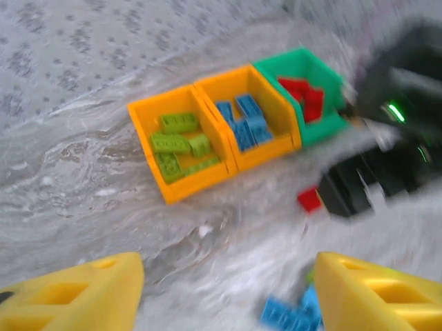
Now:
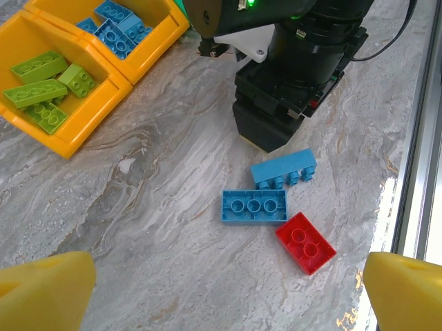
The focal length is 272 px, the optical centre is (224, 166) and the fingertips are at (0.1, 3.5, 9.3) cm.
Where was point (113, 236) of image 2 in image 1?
[171, 282]
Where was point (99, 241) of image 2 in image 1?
[159, 280]
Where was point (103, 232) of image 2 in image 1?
[165, 274]
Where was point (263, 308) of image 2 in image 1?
out of view
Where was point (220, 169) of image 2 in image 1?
[273, 277]
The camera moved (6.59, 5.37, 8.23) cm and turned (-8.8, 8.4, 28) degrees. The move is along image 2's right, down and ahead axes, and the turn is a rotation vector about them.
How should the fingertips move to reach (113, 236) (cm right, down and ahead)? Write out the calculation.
Match in image 1: (171, 282)
Lens distortion: small
Without the rotation = (171, 282) rotated by (8.8, -8.4, -28) degrees = (184, 259)
Disparity in x = 184 - 113 = 71 px
Pixels from centre = 184 - 224 = -40 px
Depth = (focal length · move right - pixels from centre · move ahead) / disparity = (272 · 6.59 - (-40) · 8.23) / 71 = (1792.48 - (-329.2)) / 71 = 2121.68 / 71 = 29.9 cm
Right of the camera = (x - centre x) · depth / focal length = (113 - 224) · 29.9 / 272 = -12.2 cm
Down from the camera = (y - centre y) · depth / focal length = (236 - 166) · 29.9 / 272 = 7.7 cm
From the fingertips = (right, down, depth) - fingertips = (-12.2, 7.7, 29.9) - (0.1, 3.5, 9.3) = (-12.3, 4.2, 20.6) cm
Between the fingers? no
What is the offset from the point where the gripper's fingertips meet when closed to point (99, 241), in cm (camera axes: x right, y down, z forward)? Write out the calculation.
Match in image 1: (159, 280)
Lens distortion: small
Without the rotation = (159, 280) rotated by (8.8, -8.4, -28) degrees = (173, 263)
Disparity in x = 173 - 99 = 74 px
Pixels from centre = 173 - 224 = -51 px
Depth = (focal length · move right - pixels from centre · move ahead) / disparity = (272 · 6.59 - (-51) · 8.23) / 74 = (1792.48 - (-419.73)) / 74 = 2212.21 / 74 = 29.9 cm
Right of the camera ≈ -13.8 cm
Down from the camera ≈ 8.4 cm
From the fingertips = (right, down, depth) - fingertips = (-13.8, 8.4, 29.9) - (0.1, 3.5, 9.3) = (-13.9, 4.9, 20.6) cm
Between the fingers? no
